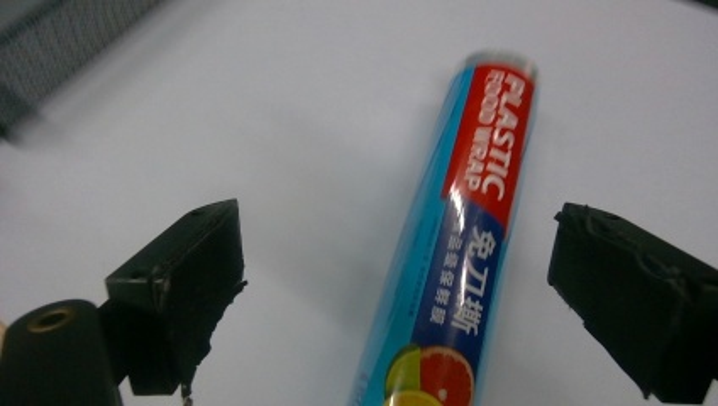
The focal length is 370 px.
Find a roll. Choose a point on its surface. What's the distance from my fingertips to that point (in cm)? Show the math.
Where the fingertips would meet: pixel (387, 224), depth ~ 11.2 cm
Roll: pixel (461, 246), depth ~ 18.0 cm
Forward = object depth - fingertip depth = 18.0 - 11.2 = 6.8 cm
Right of the fingertips ~ 4.2 cm
Down from the fingertips ~ 1.5 cm
Straight-line distance = sqrt(forward**2 + right**2 + down**2) = sqrt(6.8**2 + 4.2**2 + 1.5**2) = 8.1 cm
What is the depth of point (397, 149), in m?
0.266
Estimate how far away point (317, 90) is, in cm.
28.4
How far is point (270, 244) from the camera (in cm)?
23.7
